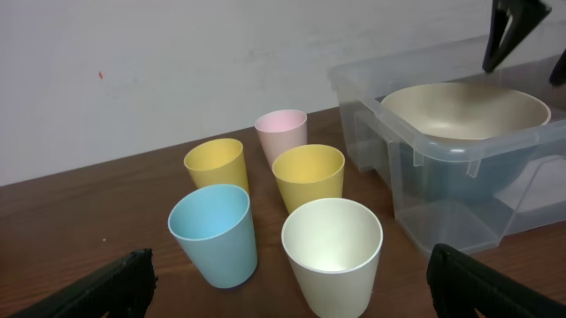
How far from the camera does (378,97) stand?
1.394ft

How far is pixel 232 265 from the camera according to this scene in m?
0.269

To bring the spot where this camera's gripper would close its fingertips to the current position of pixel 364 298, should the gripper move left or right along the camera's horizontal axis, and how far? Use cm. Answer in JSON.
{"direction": "right", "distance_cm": 6.5}

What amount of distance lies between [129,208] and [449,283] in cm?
45.9

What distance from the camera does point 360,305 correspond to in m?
0.231

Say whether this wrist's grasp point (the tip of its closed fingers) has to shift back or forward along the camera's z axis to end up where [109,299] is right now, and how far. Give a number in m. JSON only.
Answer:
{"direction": "back", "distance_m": 0.023}

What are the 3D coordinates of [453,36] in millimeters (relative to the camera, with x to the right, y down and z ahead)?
(361, -265, 609)

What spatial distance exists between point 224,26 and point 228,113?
0.168 metres

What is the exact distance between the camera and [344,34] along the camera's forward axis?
1.862 feet

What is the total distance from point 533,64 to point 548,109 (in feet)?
0.745

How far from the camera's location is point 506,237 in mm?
290

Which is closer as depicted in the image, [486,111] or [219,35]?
[486,111]

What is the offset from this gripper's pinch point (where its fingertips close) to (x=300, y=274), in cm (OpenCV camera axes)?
(1.3, 5.2, 11.9)

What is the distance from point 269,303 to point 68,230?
0.335m

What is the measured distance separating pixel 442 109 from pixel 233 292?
14.01 inches

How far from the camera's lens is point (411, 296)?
25.4 centimetres

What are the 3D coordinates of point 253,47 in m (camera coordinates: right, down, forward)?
(-0.060, -0.216, 0.548)

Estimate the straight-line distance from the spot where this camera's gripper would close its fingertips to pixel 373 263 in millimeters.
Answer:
133

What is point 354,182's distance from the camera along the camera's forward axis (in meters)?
0.406

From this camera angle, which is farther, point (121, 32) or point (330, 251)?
point (121, 32)

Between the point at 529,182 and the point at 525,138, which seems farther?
the point at 529,182

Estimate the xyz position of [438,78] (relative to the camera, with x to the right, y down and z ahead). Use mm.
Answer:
(231, -123, 429)

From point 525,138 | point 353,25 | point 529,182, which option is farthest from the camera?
point 353,25

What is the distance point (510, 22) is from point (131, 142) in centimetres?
62.6

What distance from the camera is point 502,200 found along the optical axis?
247 mm

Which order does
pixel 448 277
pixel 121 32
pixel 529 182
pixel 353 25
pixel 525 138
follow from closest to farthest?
pixel 448 277, pixel 525 138, pixel 529 182, pixel 121 32, pixel 353 25

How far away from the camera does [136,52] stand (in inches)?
20.30
